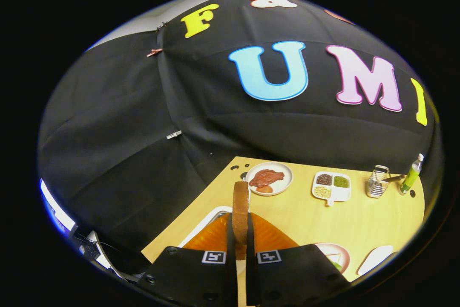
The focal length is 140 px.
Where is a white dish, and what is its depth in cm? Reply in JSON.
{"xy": [280, 184], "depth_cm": 54.1}
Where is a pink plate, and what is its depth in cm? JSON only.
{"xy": [329, 248], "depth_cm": 23.4}
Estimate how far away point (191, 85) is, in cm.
66.4
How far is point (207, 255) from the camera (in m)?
0.063
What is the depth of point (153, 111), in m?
0.647
